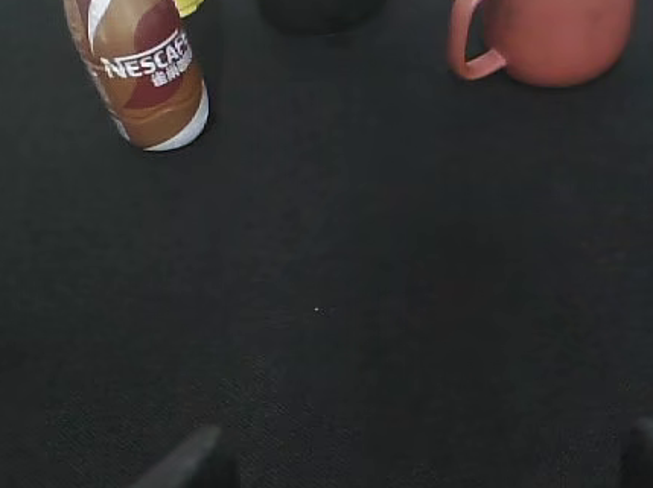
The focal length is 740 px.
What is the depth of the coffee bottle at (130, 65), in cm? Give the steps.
Real span: about 4.5 cm
Edges: (92, 78), (190, 46)
Span in the image = sqrt((190 - 92)^2 + (78 - 46)^2) = 103 px
Distance = focal length * real span / span in the image = 740 * 4.5 / 103 = 32.3 cm
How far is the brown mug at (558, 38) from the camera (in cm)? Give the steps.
Real span: about 8.9 cm
Edges: (448, 38), (629, 38)
Span in the image = 629 - 448 = 181 px
Distance = focal length * real span / span in the image = 740 * 8.9 / 181 = 36.4 cm
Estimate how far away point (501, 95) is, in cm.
37.9
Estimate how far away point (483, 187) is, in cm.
34.1
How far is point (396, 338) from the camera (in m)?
0.29
